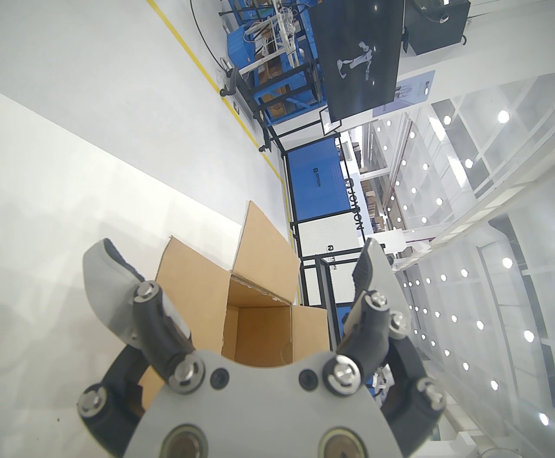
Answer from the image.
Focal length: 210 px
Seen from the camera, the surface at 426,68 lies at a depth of 2445 mm.
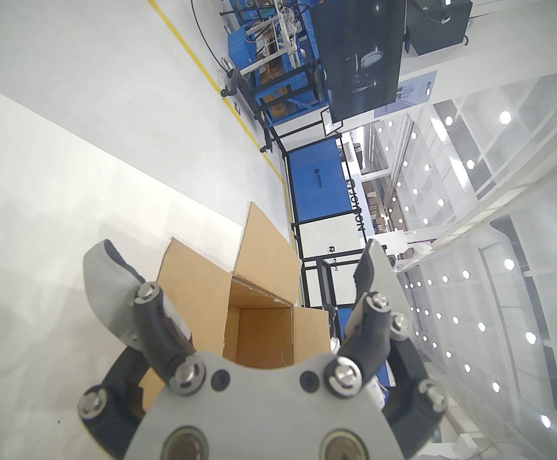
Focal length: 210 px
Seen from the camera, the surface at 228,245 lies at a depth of 589 mm.
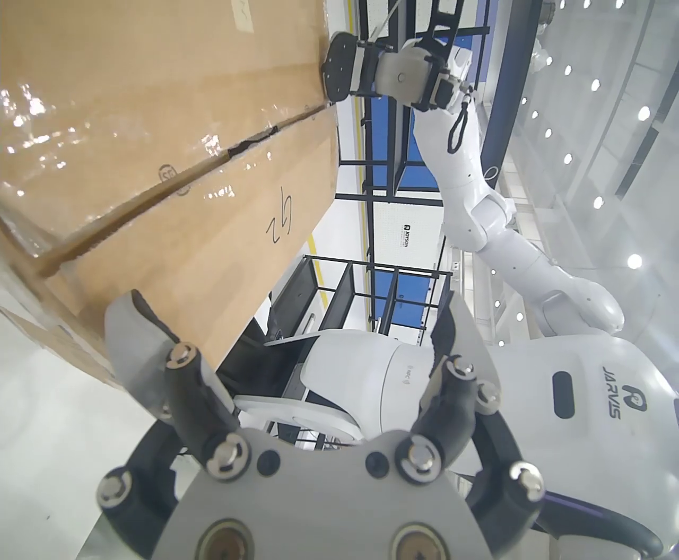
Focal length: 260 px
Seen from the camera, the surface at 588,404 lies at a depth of 296 mm.
